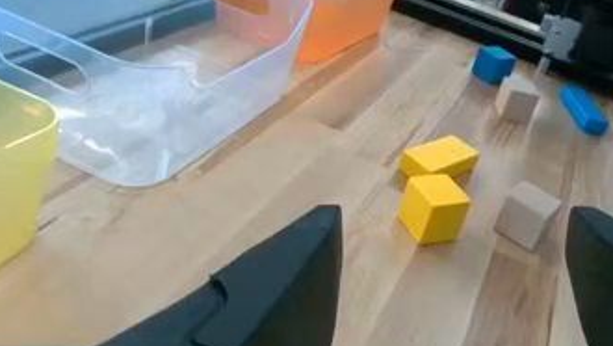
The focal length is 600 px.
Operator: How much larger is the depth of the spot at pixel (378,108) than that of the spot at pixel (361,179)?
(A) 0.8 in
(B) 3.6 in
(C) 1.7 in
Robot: (B)
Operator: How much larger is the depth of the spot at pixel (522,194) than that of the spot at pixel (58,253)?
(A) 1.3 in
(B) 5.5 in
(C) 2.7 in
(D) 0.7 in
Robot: (C)
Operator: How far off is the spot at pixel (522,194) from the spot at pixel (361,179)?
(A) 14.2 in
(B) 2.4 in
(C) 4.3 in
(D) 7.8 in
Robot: (C)
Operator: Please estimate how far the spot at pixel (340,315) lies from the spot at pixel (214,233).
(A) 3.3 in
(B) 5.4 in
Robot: (A)
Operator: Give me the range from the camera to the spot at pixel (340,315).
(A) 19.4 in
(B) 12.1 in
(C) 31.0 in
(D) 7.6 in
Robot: (B)
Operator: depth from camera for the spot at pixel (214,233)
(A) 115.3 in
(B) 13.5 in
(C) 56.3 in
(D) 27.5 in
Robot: (B)
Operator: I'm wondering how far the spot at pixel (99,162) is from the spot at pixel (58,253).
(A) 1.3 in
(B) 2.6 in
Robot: (B)
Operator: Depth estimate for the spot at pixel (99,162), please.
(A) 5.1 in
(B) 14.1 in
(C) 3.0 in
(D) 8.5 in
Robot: (B)
